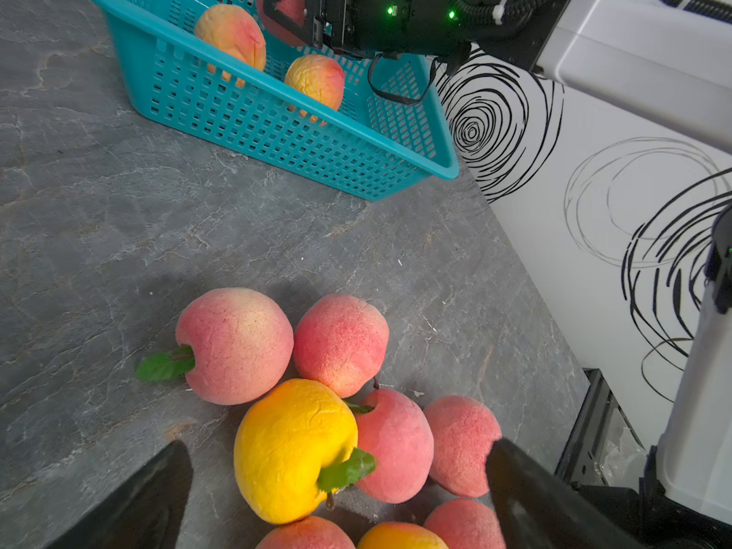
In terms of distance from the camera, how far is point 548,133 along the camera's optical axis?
62.4 centimetres

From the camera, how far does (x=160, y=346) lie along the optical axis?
209 millimetres

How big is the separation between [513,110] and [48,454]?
2.589 feet

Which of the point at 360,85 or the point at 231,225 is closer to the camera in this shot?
the point at 231,225

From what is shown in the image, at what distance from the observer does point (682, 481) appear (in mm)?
334

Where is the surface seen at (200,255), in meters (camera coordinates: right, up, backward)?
(-0.140, 0.015, -0.251)

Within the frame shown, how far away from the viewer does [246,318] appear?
184 mm

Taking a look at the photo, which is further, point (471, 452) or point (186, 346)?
point (471, 452)

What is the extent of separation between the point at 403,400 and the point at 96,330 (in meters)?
0.223

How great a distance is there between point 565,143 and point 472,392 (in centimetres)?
47.9

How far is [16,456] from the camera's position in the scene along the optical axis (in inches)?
5.83

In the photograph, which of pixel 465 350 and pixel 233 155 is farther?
pixel 465 350

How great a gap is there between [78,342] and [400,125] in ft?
1.342

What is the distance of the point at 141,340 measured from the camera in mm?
203

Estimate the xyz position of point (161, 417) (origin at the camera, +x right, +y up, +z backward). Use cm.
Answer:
(-13.6, -8.9, -19.4)

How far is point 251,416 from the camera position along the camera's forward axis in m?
0.190

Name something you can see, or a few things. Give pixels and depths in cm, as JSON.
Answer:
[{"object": "yellow peach", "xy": [295, 448], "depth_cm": 17.5}]

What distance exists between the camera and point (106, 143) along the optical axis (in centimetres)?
23.6
